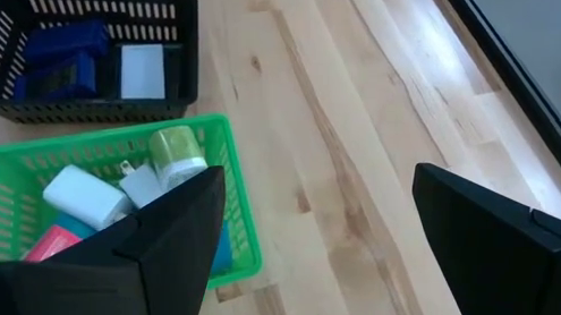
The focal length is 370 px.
**After a horizontal flip of this frame, like a selfie preview, where would the black basket at [149, 17] appear: left or right?**
Right

**The black basket at [149, 17] would fall on which page of a book spread, right or left, if the image is printed mirrored?**
Right

